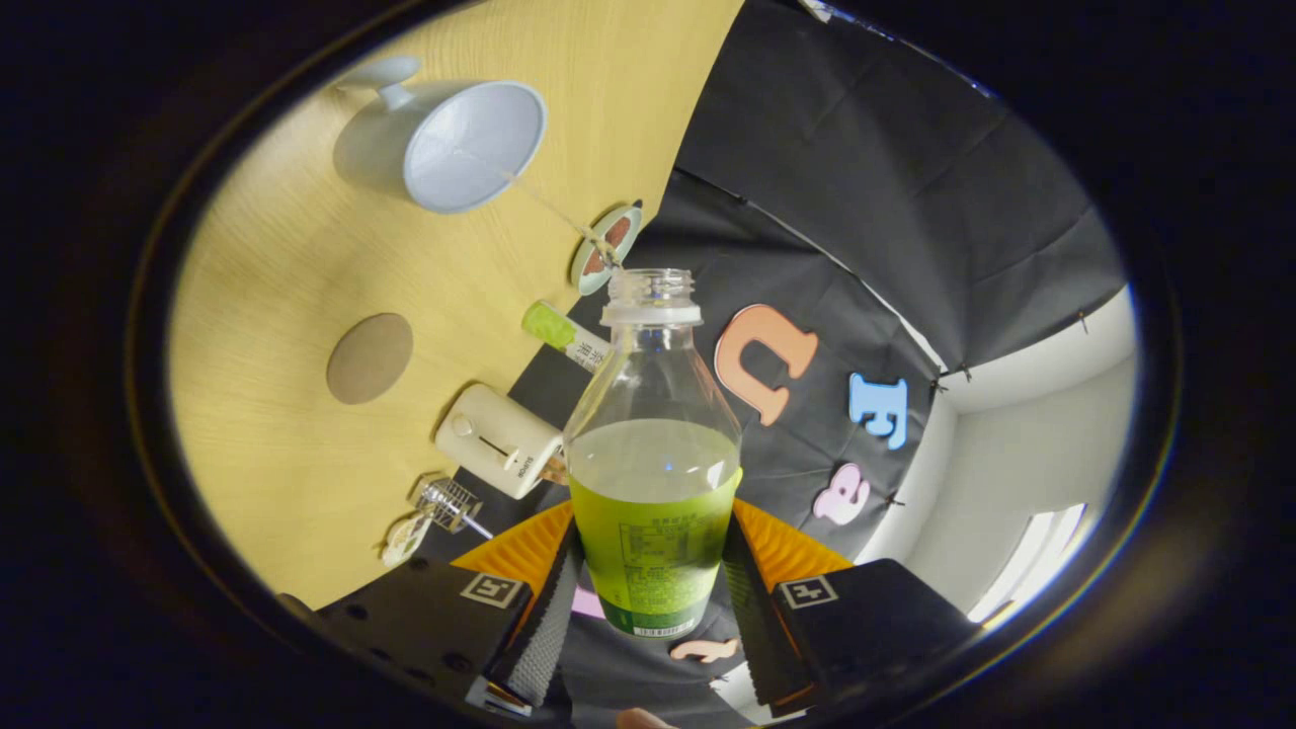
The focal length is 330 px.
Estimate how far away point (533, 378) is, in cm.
71.7
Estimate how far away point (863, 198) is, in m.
0.649
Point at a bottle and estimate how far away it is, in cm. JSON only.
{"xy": [650, 436], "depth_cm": 10.1}
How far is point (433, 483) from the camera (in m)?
0.465
